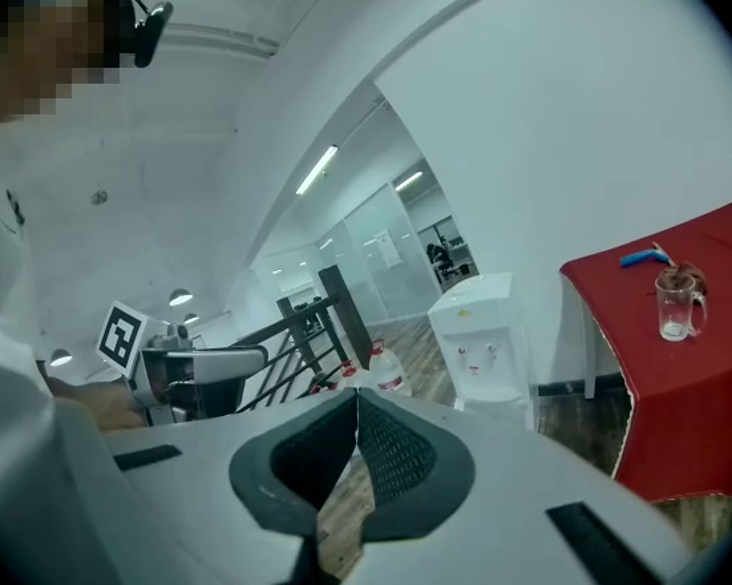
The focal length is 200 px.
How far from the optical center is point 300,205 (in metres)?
4.220

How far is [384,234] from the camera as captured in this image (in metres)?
3.462

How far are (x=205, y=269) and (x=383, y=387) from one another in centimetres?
514.6

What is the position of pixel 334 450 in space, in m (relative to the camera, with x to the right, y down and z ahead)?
(-0.015, 0.079, 0.085)

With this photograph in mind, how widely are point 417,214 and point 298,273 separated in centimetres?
376.5

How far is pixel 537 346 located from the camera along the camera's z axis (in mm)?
869

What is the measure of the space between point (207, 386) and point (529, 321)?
122.8 cm

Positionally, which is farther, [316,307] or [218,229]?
[218,229]

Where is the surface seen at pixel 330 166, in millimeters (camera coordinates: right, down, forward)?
(-652, -2369, 3368)

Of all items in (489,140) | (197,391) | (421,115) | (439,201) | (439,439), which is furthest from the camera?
(439,201)

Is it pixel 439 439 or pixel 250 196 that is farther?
pixel 250 196

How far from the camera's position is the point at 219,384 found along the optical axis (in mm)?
193

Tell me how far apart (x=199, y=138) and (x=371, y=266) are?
3395 millimetres

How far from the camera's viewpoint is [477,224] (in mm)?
892

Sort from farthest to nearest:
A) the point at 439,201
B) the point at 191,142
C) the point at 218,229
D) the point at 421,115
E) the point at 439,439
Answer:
the point at 439,201 > the point at 218,229 > the point at 191,142 > the point at 421,115 > the point at 439,439

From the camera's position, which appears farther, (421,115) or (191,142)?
(191,142)

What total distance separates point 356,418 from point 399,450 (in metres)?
0.033

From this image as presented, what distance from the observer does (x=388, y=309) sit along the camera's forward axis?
156.36 inches

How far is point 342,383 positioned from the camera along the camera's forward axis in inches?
53.58

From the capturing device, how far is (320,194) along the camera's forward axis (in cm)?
384.0

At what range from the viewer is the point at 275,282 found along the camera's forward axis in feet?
12.630

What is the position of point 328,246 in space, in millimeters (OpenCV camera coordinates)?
(-824, -1025, 4348)

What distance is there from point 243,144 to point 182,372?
9.250 feet
